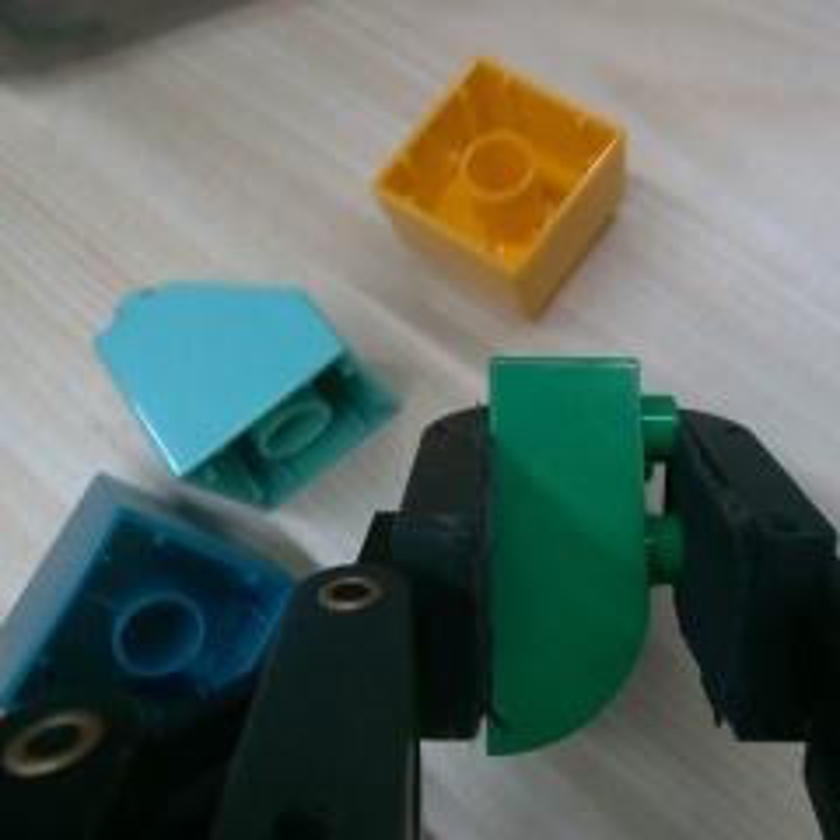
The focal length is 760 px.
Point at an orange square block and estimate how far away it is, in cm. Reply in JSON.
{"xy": [498, 183], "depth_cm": 13.5}
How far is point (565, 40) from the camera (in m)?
0.16
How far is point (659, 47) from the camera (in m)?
0.16
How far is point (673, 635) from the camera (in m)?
0.13
